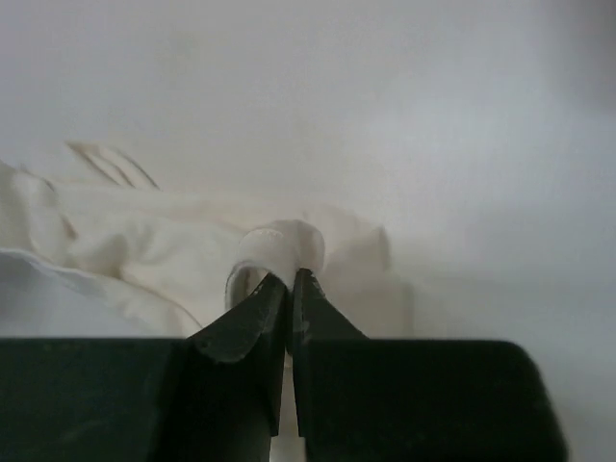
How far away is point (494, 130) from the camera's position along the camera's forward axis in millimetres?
236

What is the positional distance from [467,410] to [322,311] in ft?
0.227

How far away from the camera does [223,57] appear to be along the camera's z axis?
0.332 meters

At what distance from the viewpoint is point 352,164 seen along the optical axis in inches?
10.89

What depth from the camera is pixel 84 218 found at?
1.378ft

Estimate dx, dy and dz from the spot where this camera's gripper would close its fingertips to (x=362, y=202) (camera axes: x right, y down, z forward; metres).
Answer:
(0.045, -0.041, 0.123)

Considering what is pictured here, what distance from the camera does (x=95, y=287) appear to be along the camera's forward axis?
38.8 centimetres

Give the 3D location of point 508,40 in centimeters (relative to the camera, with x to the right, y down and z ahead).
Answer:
(12.6, -12.3, 23.4)

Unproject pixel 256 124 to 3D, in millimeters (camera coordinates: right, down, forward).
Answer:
(-43, -94, 315)

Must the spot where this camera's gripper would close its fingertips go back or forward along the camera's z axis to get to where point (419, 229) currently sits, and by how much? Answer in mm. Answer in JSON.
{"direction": "forward", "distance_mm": 104}

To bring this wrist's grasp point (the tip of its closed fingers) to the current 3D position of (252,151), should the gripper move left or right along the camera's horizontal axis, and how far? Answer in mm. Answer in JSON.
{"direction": "left", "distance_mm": 40}

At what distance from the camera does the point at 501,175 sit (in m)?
0.233

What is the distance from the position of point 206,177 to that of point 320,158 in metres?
0.112

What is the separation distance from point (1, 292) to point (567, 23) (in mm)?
639

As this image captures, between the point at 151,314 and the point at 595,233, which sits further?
the point at 151,314

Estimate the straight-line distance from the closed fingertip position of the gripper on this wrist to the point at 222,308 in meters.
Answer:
0.192

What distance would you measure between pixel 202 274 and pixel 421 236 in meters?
0.191

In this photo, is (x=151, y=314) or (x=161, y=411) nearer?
(x=161, y=411)

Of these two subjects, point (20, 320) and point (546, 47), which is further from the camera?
point (20, 320)

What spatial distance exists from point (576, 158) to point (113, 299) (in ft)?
1.333

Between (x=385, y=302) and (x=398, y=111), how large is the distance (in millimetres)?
134

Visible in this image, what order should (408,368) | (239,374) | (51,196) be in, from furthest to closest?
(51,196)
(239,374)
(408,368)

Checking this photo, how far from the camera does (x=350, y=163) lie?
10.90 inches

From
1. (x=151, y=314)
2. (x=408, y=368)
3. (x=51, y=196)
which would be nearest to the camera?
(x=408, y=368)

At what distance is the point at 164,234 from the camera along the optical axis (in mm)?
356

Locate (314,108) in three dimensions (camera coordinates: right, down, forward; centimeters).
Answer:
(0.5, -10.0, 29.2)

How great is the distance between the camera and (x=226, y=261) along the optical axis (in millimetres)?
323
